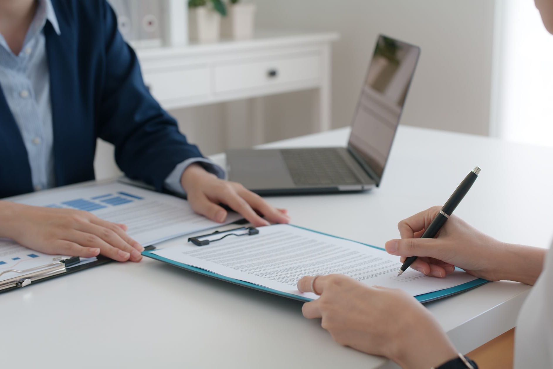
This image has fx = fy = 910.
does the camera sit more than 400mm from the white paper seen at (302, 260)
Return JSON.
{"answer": true}
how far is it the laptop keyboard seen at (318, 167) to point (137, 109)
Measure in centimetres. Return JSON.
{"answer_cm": 24.4}
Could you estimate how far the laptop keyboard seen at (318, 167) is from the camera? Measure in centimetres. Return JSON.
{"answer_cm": 115.2}
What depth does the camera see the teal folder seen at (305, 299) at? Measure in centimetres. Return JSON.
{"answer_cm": 72.4}
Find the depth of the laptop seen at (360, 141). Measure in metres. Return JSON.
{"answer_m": 1.192}
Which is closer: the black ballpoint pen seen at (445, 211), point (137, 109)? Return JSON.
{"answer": "black ballpoint pen seen at (445, 211)"}
